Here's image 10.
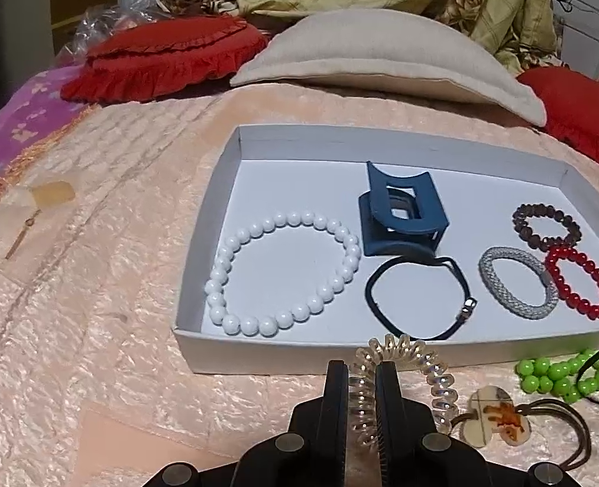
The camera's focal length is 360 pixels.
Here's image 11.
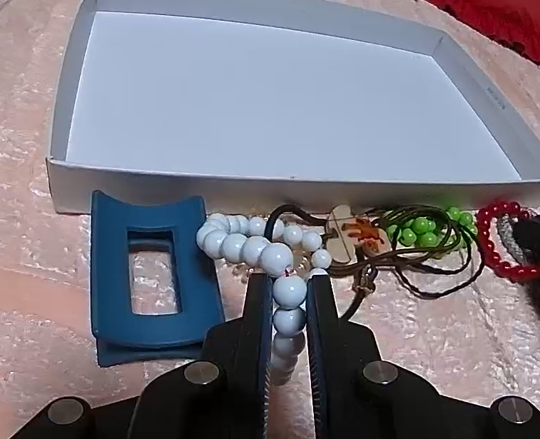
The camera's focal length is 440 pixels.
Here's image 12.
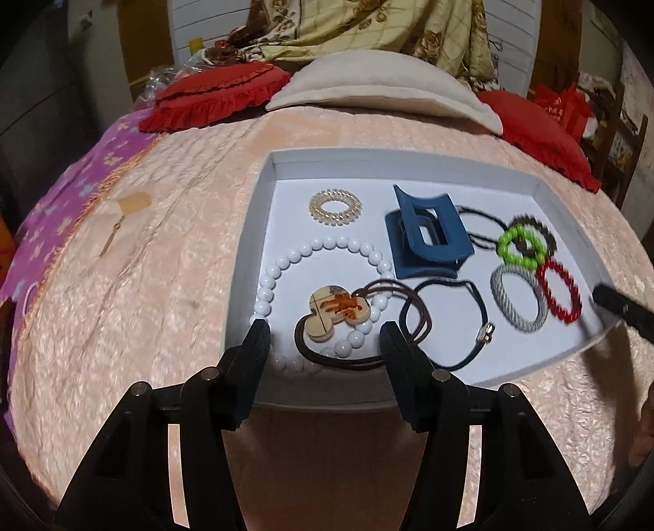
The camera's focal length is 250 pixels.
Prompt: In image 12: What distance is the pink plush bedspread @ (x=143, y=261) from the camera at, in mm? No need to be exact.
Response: 170 mm.

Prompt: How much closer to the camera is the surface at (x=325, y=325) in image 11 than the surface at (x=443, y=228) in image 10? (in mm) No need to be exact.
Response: 110 mm.

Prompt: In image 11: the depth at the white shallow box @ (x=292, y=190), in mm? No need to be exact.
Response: 208 mm.

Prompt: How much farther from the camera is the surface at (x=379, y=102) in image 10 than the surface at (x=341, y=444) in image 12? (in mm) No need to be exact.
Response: 346 mm.

